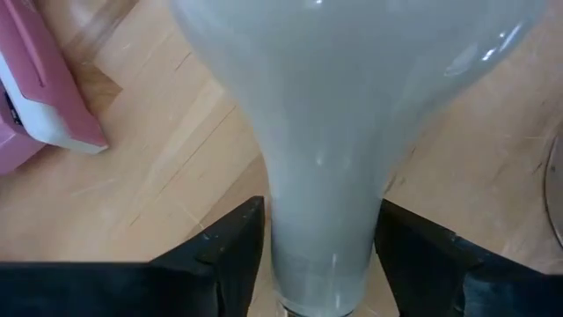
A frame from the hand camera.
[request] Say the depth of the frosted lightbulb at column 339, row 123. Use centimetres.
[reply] ~8 cm
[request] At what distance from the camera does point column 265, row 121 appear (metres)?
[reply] ~0.09 m
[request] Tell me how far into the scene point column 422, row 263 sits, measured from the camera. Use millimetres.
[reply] ~69 mm
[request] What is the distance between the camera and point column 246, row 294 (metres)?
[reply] ~0.08 m
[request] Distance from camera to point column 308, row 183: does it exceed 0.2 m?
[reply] no
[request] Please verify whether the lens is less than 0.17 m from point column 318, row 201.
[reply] yes
